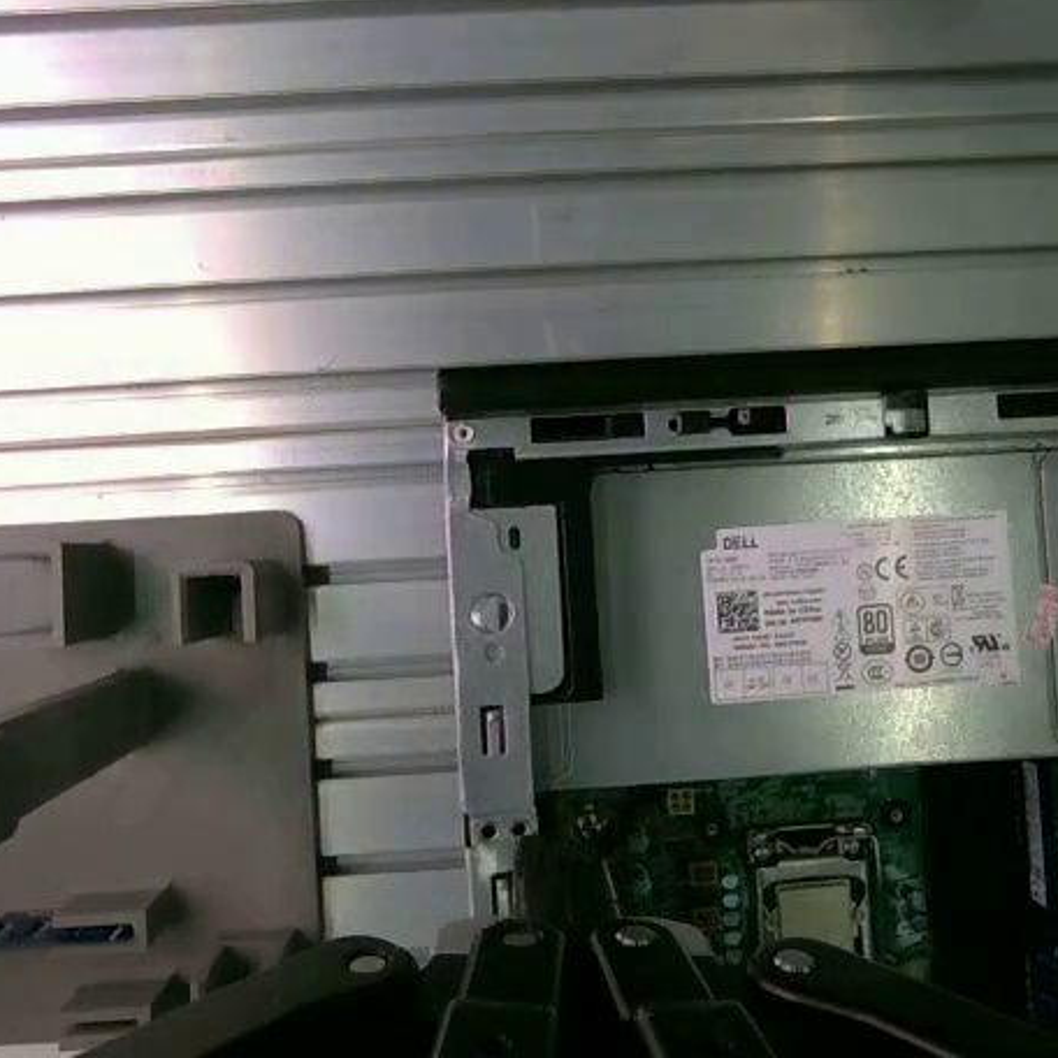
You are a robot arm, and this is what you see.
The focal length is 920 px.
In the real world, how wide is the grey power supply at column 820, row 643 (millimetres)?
Something like 77 millimetres.
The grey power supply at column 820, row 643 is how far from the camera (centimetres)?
About 22 centimetres.
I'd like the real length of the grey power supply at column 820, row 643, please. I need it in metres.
My estimate is 0.11 metres.
